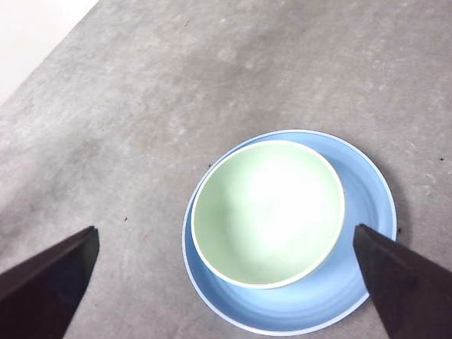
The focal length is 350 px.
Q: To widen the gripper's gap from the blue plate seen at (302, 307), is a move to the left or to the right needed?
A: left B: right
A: A
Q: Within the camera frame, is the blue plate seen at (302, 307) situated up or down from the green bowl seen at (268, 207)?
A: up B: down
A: B
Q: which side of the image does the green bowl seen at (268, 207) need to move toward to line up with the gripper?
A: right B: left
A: B
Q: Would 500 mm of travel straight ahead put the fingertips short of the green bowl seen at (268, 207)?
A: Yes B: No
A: B
